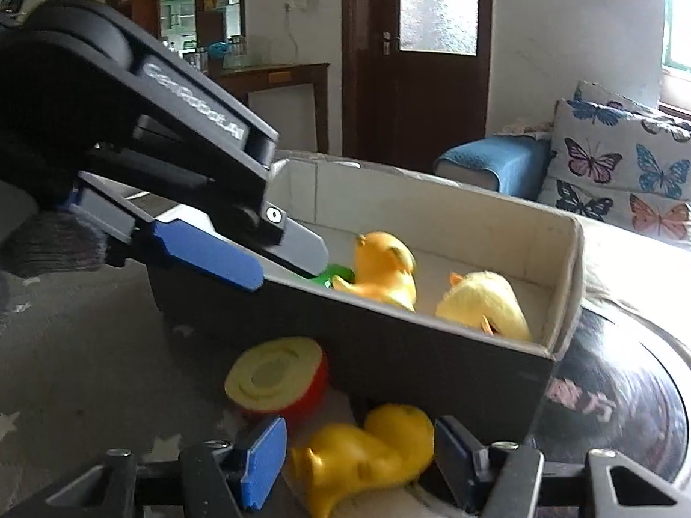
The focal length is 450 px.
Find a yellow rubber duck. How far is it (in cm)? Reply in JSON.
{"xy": [344, 460], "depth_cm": 19.2}
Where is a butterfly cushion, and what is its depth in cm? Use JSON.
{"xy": [625, 170], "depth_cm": 127.3}
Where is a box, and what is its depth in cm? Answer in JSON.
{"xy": [388, 354], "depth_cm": 22.5}
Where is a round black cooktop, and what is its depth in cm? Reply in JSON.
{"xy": [611, 395], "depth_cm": 26.7}
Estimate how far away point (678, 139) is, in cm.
114.3
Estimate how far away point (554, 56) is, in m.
1.548
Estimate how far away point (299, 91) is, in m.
2.422
